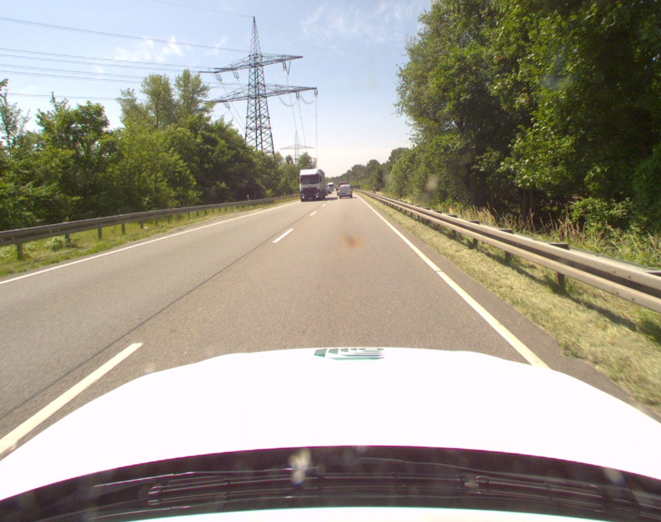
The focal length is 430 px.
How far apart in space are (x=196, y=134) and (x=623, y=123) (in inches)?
1837

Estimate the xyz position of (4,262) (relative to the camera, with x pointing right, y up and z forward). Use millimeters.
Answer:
(-7310, 36, 10047)

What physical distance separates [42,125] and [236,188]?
82.0ft

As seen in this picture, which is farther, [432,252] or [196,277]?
[432,252]

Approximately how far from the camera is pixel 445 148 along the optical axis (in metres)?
18.8

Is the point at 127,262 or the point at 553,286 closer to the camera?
the point at 553,286

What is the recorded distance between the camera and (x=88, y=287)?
7211mm

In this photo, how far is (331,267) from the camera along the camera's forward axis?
838 centimetres

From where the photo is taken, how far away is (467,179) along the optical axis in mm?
22116

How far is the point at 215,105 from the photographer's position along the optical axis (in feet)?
185

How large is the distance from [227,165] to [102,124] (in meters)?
21.3

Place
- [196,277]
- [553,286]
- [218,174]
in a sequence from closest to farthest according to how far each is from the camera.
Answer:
1. [553,286]
2. [196,277]
3. [218,174]

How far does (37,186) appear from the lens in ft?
70.3

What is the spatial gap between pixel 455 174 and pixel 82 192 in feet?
71.1

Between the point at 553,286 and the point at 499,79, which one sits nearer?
the point at 553,286

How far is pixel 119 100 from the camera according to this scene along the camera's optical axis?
158ft

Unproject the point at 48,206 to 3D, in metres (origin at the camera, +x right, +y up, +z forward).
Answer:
(-13.93, 2.74, 21.62)

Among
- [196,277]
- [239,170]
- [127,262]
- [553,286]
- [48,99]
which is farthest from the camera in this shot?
[239,170]

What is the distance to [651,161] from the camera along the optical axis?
914cm

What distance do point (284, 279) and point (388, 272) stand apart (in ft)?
6.03

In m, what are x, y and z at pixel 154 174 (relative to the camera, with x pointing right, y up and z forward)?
(-14.58, 7.10, 35.41)

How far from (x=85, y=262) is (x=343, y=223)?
1019 centimetres

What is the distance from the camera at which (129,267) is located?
8867 mm
